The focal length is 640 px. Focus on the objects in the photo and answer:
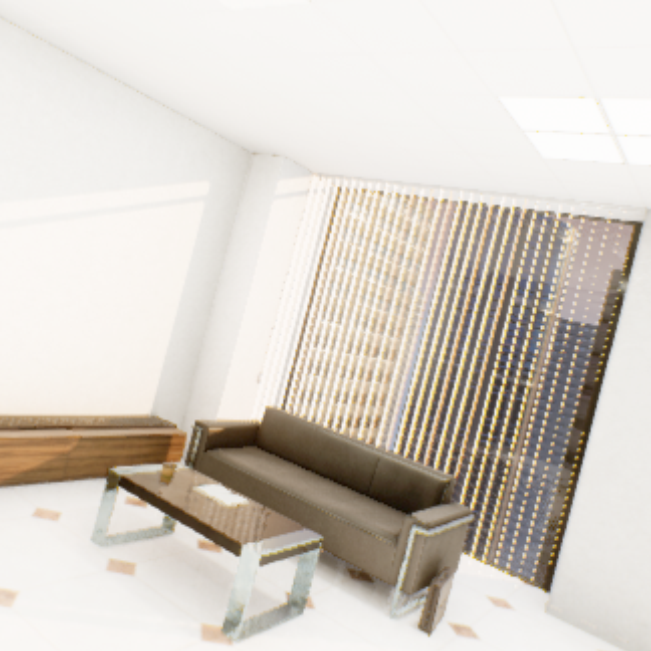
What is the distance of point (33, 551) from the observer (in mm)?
3536

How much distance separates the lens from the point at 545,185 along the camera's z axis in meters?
4.83

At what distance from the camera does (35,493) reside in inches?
170

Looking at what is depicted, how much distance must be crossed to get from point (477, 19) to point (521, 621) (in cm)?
384

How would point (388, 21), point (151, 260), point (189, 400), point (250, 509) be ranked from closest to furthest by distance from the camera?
point (388, 21) < point (250, 509) < point (151, 260) < point (189, 400)

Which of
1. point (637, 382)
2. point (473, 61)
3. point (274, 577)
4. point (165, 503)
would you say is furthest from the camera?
point (637, 382)

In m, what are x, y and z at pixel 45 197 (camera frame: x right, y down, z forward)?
(-2.04, -0.93, 4.48)

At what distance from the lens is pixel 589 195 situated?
4817mm

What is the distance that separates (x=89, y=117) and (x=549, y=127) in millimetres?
3198

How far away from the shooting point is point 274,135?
17.2 feet

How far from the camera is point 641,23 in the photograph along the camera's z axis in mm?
2372

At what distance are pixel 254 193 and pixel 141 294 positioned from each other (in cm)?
149

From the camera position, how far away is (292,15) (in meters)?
2.94

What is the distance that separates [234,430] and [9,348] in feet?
5.97

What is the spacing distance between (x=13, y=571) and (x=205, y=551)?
125 centimetres

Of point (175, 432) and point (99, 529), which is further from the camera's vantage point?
point (175, 432)

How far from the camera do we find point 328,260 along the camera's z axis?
22.1 ft

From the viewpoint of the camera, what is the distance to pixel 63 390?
500cm

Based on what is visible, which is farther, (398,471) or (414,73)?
(398,471)

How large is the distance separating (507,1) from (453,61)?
0.64m

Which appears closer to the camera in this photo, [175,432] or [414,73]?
[414,73]

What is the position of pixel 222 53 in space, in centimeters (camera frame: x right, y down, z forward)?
(-62, -160, 364)

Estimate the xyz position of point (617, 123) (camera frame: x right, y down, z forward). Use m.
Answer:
(1.48, -1.04, 3.35)
